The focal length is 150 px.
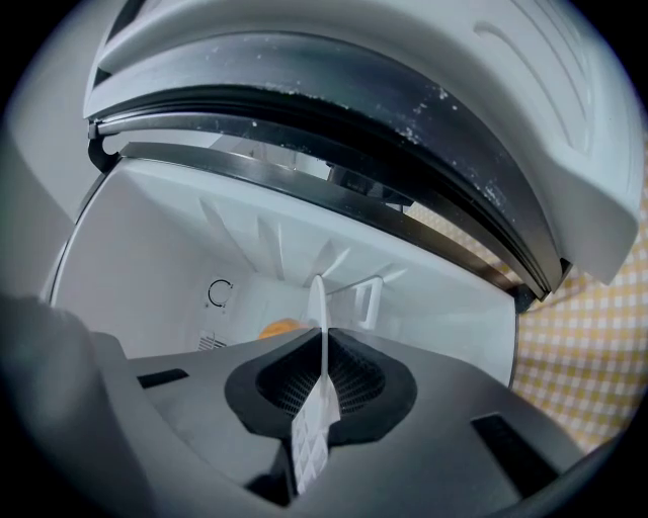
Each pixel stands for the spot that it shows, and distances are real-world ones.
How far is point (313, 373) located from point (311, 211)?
10.2 cm

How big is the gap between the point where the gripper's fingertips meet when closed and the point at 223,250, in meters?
0.144

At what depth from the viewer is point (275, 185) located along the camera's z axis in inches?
2.77

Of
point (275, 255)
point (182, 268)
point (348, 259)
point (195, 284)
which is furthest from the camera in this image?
point (195, 284)

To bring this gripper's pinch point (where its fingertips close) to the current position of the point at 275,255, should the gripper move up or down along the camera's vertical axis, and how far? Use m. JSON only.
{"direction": "up", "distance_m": 0.053}

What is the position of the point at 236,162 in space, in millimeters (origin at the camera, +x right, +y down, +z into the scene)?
(-49, -52, 69)

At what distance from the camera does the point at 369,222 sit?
77 millimetres

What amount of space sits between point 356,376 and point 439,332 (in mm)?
206

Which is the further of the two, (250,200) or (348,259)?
(348,259)

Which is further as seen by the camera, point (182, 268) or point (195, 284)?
point (195, 284)

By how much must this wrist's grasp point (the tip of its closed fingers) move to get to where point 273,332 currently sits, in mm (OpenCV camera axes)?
(-38, 14, 16)

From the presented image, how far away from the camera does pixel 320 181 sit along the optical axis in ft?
0.253

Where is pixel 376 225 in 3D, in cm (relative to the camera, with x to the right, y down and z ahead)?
(2.7, -1.6, 7.7)

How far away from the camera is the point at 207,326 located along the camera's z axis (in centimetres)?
20.5

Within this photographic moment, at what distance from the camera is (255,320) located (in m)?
0.227

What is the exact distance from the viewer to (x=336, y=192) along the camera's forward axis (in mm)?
77

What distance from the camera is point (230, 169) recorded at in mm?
67

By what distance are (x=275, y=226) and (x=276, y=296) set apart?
19.0cm

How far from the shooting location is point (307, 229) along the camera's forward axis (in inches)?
3.15

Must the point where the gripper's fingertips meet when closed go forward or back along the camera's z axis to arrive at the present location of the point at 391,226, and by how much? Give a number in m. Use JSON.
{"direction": "back", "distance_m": 0.027}

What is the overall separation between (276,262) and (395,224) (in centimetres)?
11.4

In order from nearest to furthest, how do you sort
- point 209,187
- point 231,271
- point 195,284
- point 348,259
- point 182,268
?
point 209,187 → point 348,259 → point 182,268 → point 195,284 → point 231,271

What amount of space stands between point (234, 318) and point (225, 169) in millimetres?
236

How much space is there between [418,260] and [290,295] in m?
0.212

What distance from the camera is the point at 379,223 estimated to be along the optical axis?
0.255 feet

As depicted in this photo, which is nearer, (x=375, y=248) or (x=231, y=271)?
(x=375, y=248)

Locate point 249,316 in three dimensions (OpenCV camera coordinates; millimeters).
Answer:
(-125, 99, 227)
